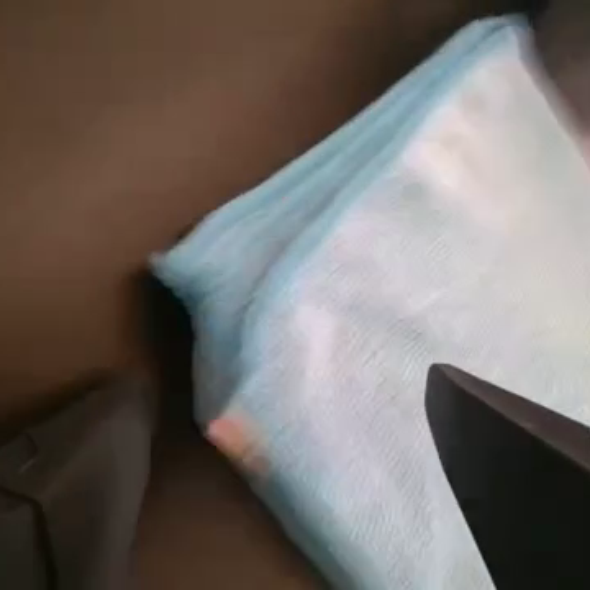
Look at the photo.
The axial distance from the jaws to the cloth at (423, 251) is 2.4 inches.
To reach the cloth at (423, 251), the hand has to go right.
